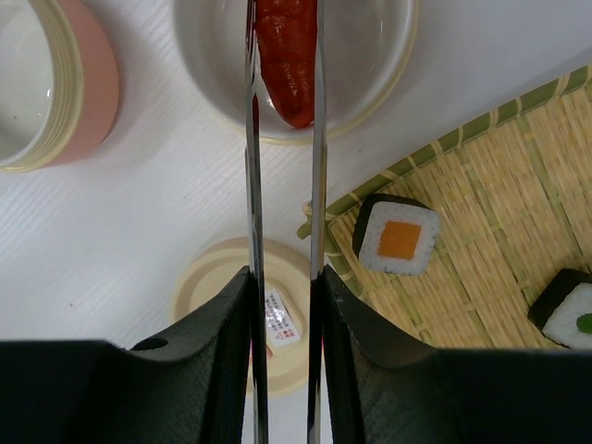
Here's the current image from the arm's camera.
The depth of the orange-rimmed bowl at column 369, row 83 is 198 millimetres.
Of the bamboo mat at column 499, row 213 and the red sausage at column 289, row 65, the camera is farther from the bamboo mat.
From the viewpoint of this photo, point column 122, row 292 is 277 millimetres away.
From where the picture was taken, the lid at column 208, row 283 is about 249 millimetres away.
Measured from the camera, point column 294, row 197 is 235 millimetres away.
